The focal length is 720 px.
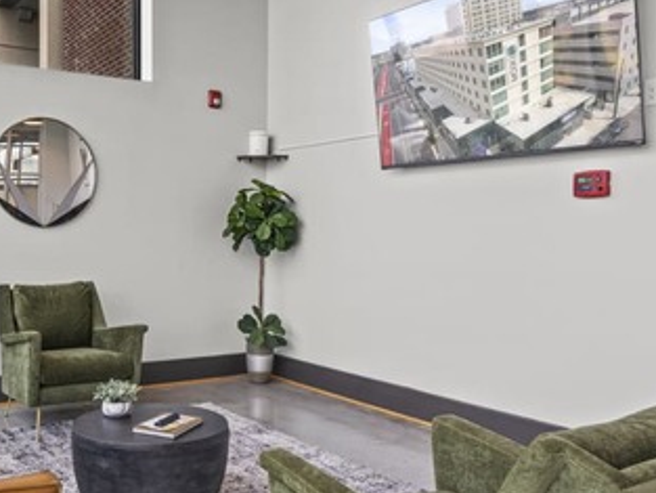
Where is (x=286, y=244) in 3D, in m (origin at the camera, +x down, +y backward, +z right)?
(-0.02, -5.87, -0.36)

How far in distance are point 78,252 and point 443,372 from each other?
279 centimetres

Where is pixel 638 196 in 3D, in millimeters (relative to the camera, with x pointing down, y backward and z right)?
(-259, -3937, 1546)

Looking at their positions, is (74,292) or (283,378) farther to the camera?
(283,378)

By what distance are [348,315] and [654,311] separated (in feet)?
7.40

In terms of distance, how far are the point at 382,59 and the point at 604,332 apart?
2.30 m

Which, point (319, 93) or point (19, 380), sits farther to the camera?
point (319, 93)

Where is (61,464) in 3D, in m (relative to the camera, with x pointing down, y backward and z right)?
(1.18, -3.72, -1.43)

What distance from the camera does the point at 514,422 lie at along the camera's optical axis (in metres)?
4.48

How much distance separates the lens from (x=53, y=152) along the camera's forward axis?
5.17 meters

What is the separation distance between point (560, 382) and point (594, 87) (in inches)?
63.8

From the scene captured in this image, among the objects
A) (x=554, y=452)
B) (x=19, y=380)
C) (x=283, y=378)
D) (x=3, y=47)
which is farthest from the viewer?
(x=283, y=378)

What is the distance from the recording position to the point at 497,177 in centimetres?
458

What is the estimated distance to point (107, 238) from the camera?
17.9 feet

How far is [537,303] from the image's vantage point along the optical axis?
439 centimetres

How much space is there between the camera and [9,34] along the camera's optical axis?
17.0 feet

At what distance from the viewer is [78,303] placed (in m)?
4.90

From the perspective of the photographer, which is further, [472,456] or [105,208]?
[105,208]

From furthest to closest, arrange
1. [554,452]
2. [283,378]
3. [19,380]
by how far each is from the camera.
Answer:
[283,378] → [19,380] → [554,452]

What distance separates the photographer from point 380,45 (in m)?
5.11

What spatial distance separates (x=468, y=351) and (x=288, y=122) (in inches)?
99.3

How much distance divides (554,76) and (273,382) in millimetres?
3292

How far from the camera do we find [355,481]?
368 cm
